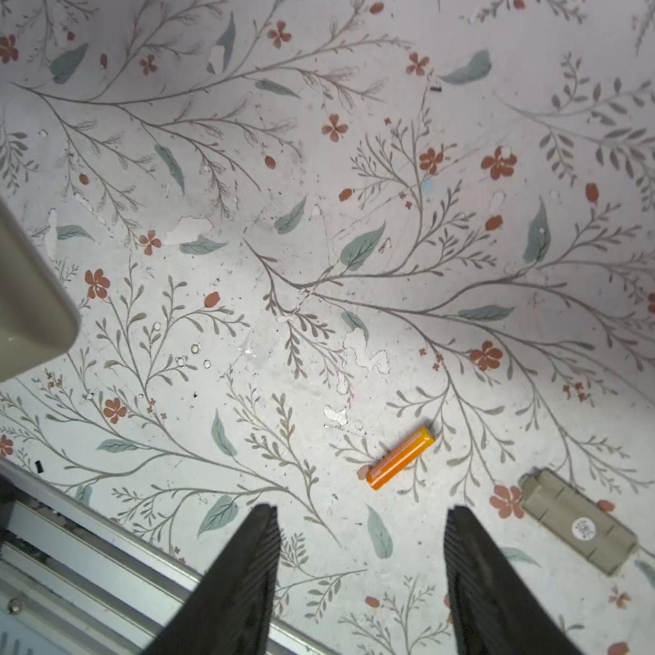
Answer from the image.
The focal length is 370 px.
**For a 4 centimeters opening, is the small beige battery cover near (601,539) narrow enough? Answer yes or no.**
Yes

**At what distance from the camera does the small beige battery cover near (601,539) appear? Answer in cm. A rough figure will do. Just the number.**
19

